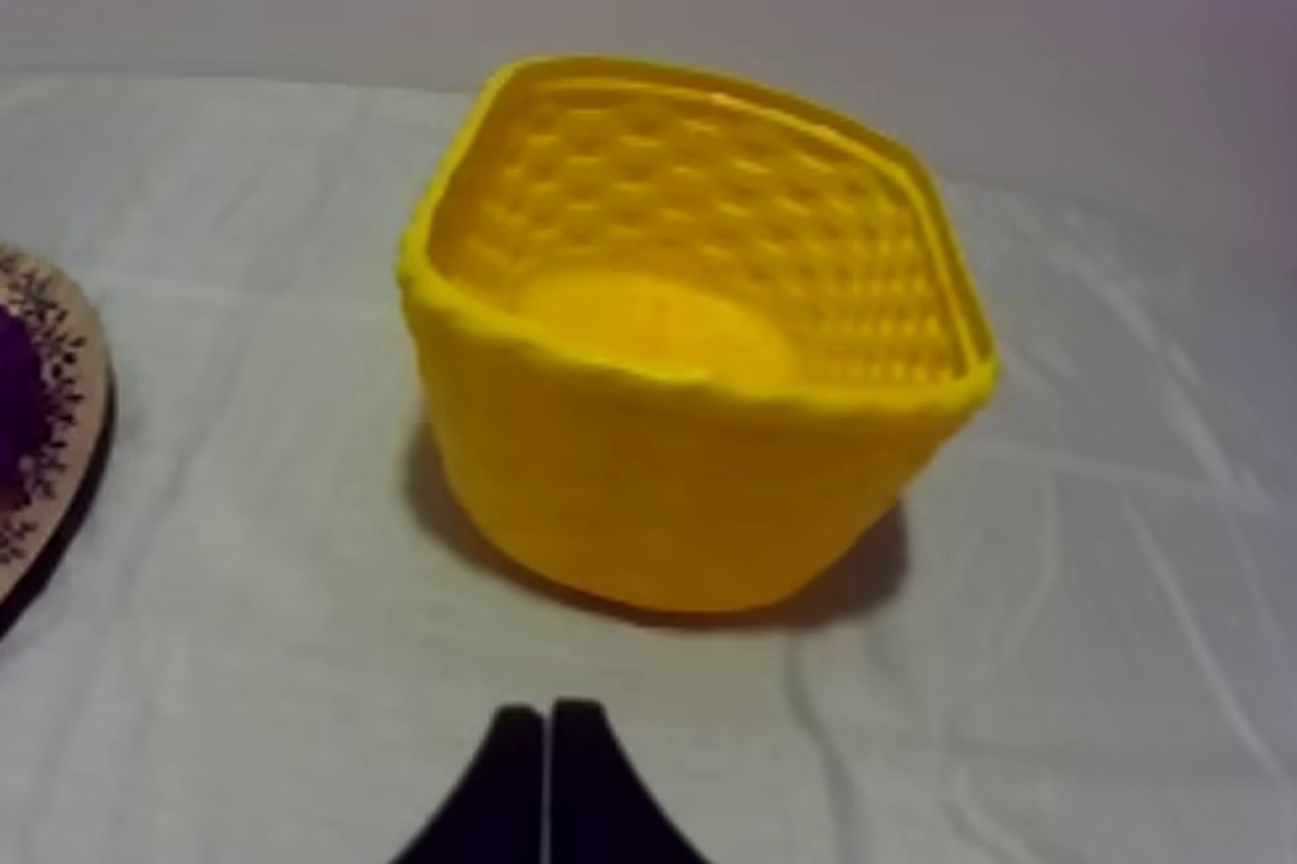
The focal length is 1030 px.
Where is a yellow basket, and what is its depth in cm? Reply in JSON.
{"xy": [690, 302], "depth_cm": 46.6}
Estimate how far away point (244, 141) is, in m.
0.53
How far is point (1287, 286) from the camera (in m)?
0.66
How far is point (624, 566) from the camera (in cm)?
31.8
